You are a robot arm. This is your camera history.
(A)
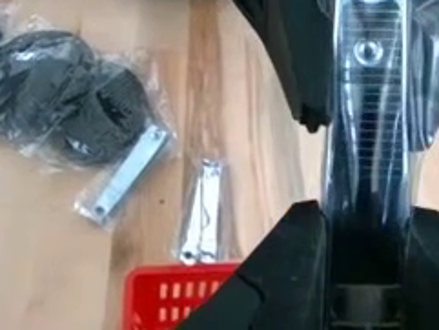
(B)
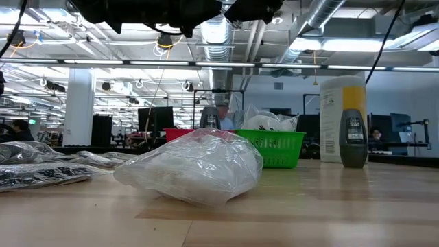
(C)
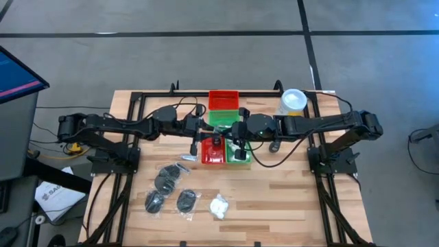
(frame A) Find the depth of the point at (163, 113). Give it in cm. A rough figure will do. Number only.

46

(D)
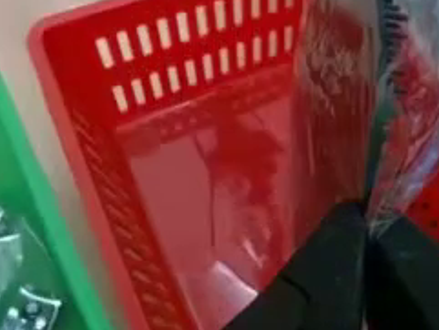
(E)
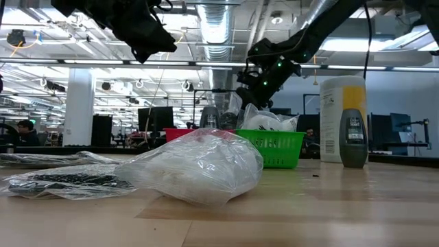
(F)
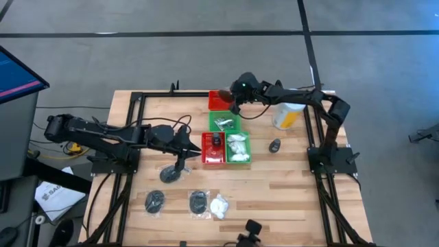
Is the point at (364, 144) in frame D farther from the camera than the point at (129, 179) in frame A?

no

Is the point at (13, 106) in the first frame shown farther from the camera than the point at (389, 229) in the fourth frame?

yes

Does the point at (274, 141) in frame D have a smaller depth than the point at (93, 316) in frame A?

yes

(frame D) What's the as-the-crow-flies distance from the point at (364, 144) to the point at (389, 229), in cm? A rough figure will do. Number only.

2

